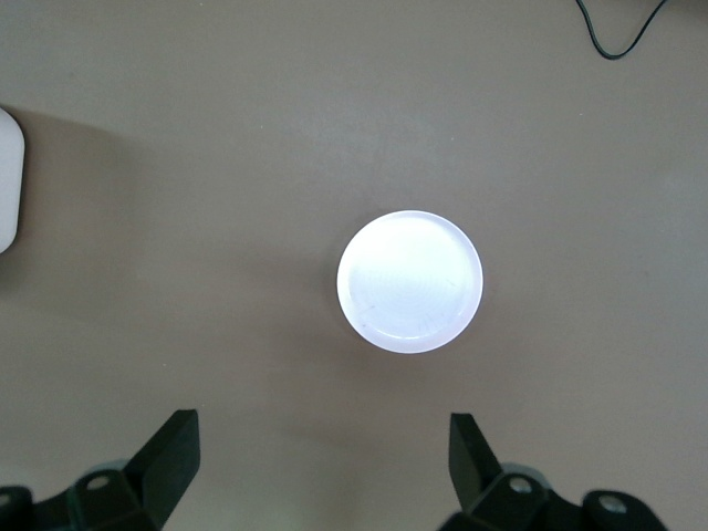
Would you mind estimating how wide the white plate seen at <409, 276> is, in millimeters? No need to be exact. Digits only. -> 185
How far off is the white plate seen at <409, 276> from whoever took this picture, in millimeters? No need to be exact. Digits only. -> 557
